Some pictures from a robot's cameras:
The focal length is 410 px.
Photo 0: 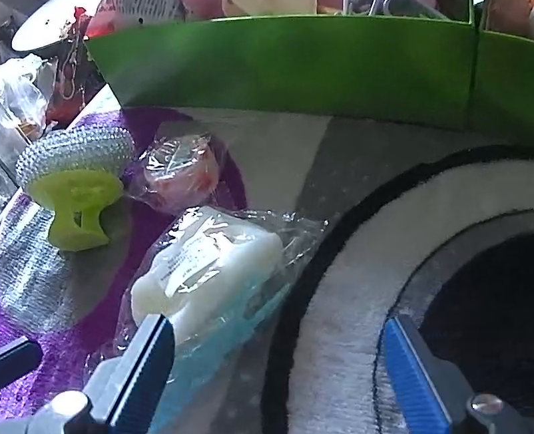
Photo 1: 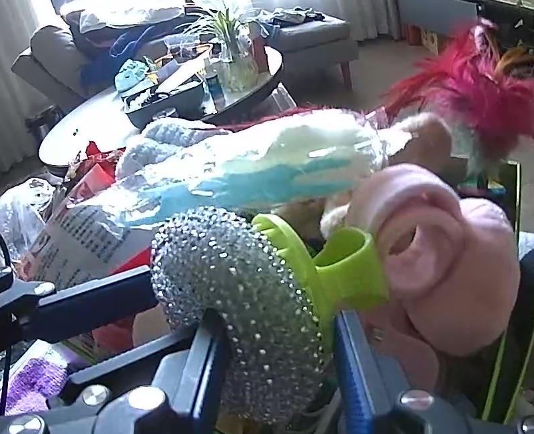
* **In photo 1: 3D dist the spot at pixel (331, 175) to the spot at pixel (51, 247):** 15 cm.
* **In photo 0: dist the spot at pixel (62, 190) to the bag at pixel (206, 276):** 11 cm.
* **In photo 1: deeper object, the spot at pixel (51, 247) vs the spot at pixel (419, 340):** The spot at pixel (51, 247).
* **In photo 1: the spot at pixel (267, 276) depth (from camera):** 11 cm.
